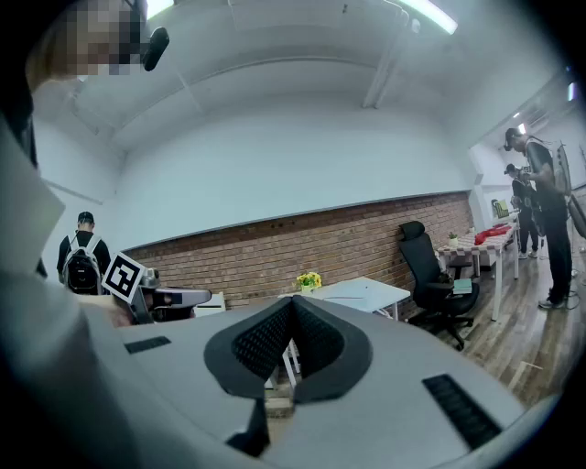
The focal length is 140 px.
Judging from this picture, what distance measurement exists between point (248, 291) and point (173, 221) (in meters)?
0.990

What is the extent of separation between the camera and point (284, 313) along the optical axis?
0.092 m

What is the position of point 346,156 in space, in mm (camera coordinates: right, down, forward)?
(513, -729, 1218)

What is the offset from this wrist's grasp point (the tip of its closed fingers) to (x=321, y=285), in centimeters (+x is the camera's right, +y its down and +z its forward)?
(25.1, 43.0, 105.5)

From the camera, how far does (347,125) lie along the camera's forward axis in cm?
128.8

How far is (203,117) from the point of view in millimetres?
1267

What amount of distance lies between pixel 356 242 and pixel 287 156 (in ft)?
3.364

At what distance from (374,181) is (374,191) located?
0.360 ft

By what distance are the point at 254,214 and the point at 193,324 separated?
110.2 cm

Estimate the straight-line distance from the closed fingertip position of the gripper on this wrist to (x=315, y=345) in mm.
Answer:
44

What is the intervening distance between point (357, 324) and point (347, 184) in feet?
4.188

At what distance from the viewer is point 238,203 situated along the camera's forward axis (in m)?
1.120

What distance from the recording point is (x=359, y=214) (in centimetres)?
126.5

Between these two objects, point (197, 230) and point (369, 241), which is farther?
point (369, 241)

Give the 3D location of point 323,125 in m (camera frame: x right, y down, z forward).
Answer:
(0.320, -1.145, 1.276)

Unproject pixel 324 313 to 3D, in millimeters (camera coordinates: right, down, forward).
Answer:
(19, 52, 78)

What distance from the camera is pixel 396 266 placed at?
1193mm

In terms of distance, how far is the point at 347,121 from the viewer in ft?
4.272

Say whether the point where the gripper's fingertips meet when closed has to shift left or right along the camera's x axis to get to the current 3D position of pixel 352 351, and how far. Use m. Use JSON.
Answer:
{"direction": "right", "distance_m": 0.031}

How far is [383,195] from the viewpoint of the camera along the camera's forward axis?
45.56 inches

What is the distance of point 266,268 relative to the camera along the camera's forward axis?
3.861 feet

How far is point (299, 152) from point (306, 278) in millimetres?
1122

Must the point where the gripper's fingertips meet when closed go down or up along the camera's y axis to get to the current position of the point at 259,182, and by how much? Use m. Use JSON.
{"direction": "up", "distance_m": 0.469}

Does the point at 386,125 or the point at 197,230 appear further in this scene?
the point at 386,125

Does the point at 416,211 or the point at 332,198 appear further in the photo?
the point at 416,211
